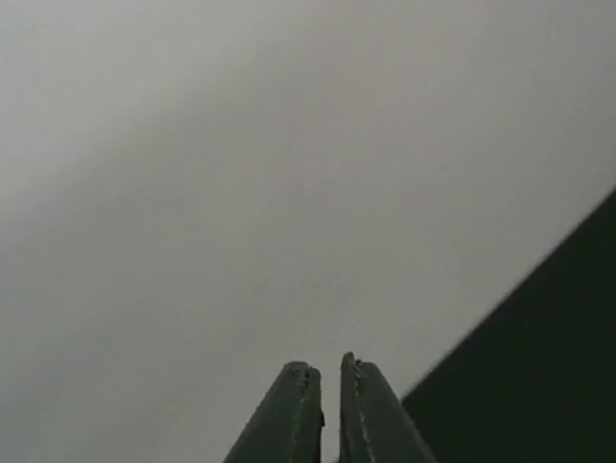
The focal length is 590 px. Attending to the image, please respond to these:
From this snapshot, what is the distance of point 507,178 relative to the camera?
23.11 inches

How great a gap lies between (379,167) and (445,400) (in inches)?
10.39

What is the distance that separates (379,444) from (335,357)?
1.624 ft

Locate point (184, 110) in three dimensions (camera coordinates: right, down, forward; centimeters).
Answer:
(-8.0, -7.9, 38.0)

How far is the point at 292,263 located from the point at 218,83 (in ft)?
0.533

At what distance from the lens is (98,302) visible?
404 millimetres

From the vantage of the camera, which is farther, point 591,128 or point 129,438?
point 591,128

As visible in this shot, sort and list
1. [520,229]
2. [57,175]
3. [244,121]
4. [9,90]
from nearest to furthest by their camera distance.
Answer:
[9,90] < [57,175] < [244,121] < [520,229]

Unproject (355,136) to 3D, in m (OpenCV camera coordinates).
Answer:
(0.038, -0.076, 0.463)

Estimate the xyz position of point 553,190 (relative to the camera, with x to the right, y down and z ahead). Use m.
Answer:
(0.272, -0.046, 0.640)

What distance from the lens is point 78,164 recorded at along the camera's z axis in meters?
0.359

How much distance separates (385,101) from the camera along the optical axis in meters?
0.465

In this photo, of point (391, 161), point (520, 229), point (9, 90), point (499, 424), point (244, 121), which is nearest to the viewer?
point (9, 90)

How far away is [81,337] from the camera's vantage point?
1.336ft

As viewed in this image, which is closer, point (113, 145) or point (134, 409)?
point (113, 145)

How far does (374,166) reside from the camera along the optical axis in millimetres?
486

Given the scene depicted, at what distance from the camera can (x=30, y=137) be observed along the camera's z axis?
33.9 centimetres

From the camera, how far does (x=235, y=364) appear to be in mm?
490

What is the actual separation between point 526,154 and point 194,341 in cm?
37.3

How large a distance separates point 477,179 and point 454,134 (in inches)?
2.50

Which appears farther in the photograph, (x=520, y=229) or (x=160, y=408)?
(x=520, y=229)

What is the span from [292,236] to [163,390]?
0.499 feet

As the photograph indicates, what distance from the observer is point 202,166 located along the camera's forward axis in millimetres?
403
